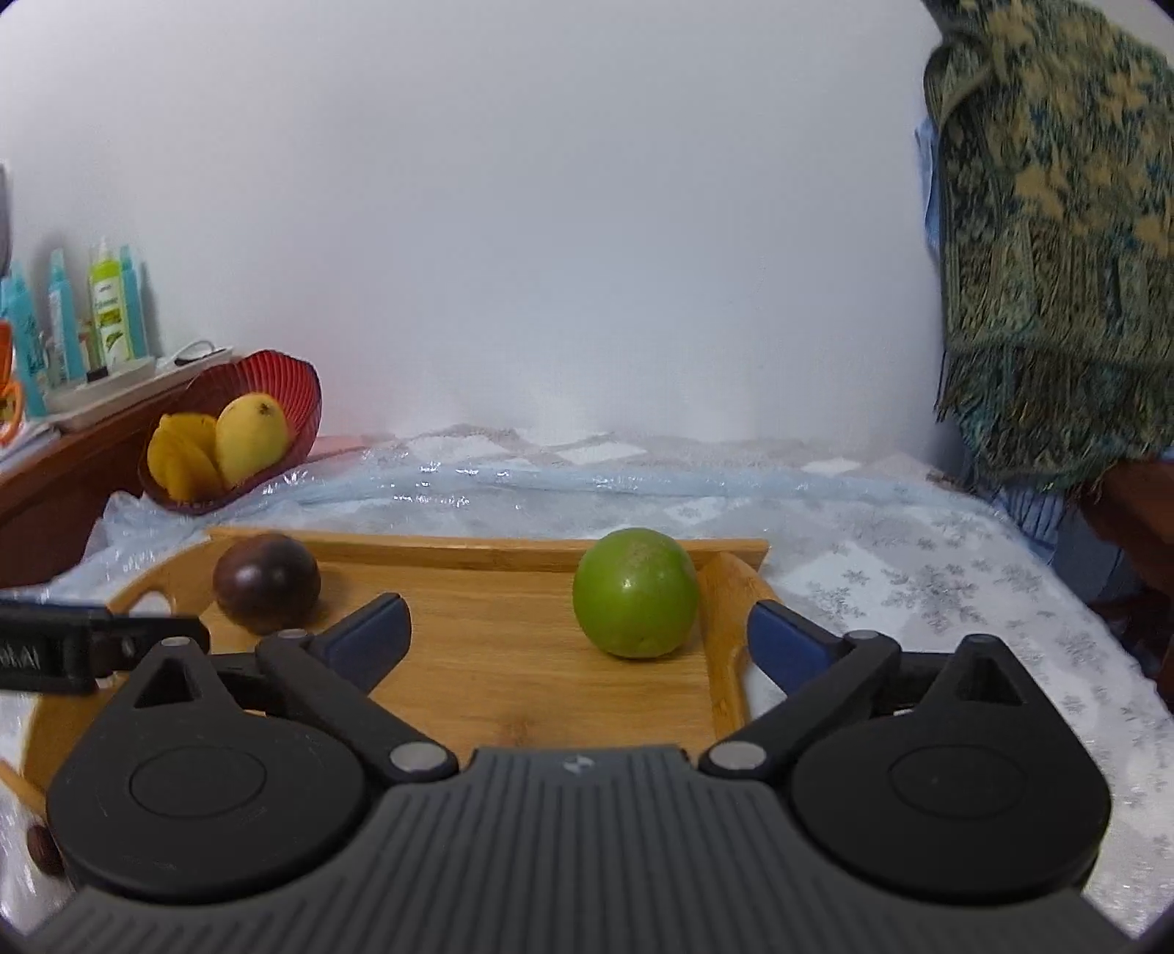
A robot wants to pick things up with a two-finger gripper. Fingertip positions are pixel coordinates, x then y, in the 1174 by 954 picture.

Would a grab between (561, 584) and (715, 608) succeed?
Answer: Yes

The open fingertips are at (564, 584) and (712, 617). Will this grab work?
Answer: Yes

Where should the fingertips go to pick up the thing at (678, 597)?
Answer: [[559, 573], [723, 631]]

